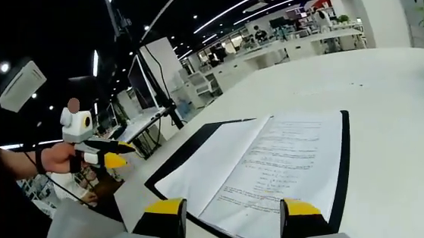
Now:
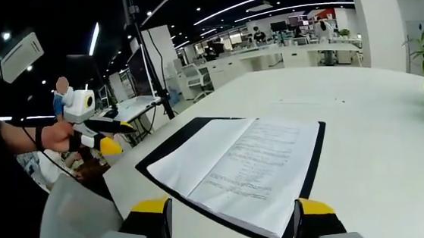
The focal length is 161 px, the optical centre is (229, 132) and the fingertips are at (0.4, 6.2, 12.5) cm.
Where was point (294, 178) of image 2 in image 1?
[325, 183]
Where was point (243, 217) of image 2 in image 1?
out of view
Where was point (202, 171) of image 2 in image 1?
[215, 185]
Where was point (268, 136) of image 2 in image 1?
[286, 134]
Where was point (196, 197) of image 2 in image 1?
[209, 217]
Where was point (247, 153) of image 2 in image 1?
[265, 158]
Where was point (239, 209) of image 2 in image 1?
[260, 229]
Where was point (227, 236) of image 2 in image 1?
out of view
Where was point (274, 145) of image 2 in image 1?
[296, 145]
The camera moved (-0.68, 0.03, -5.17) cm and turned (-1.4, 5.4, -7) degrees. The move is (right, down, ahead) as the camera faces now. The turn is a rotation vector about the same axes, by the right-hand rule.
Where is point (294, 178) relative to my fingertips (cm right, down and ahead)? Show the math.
Same point in image 1: (325, 183)
Lens distortion: too large to triangulate
Estimated depth ≈ 24.6 cm
Right of the camera ≈ 10.8 cm
Down from the camera ≈ 7.7 cm
Offset = (right, down, depth) − fingertips = (10.8, 7.7, 24.6) − (0.4, 6.2, 12.5) = (10.4, 1.5, 12.1) cm
Between the fingers? no
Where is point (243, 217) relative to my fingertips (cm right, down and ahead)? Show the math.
Same point in image 1: out of view, so can't triangulate
Estimated depth ≈ 20.6 cm
Right of the camera ≈ 2.0 cm
Down from the camera ≈ 12.1 cm
Offset = (right, down, depth) − fingertips = (2.0, 12.1, 20.6) − (0.4, 6.2, 12.5) = (1.6, 5.9, 8.1) cm
Between the fingers? no
